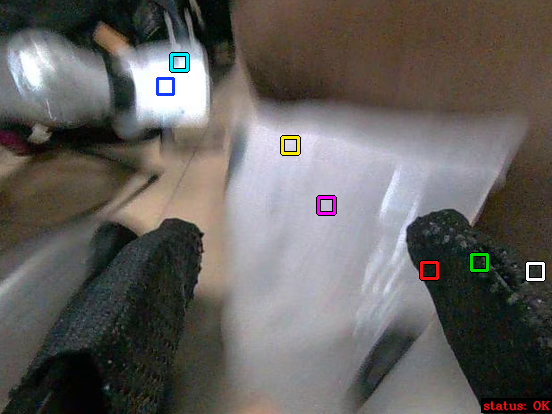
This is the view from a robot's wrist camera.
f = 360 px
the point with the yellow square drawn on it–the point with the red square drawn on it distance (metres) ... 0.212
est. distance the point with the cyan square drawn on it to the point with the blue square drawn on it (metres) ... 0.023
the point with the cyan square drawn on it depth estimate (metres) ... 0.298
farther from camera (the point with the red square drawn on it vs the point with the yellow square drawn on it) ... point with the yellow square drawn on it
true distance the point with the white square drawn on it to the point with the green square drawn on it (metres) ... 0.009
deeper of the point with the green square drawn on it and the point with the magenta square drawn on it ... point with the magenta square drawn on it
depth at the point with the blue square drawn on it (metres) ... 0.299
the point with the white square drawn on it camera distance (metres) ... 0.067
